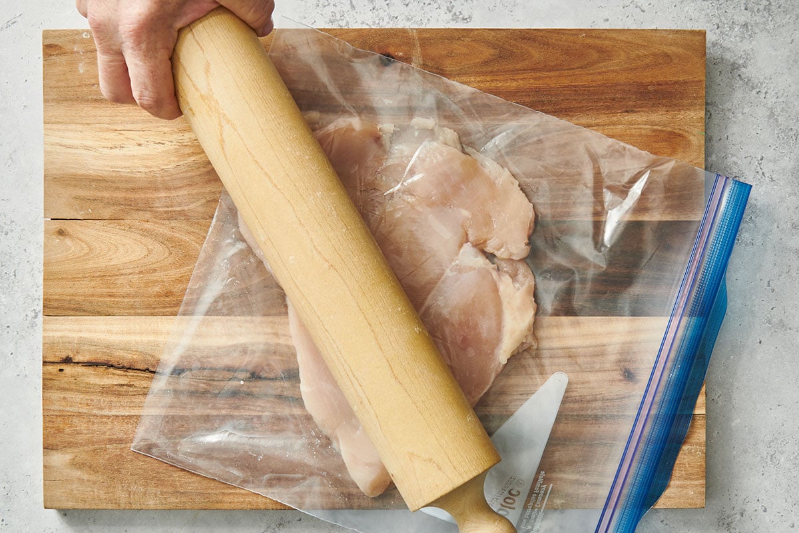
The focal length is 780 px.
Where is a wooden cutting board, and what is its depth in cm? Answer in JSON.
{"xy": [176, 192], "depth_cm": 44.3}
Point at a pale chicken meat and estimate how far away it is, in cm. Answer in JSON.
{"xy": [431, 260], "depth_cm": 42.5}
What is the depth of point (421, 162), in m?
0.430
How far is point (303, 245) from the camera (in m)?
0.372
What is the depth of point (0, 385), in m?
0.472
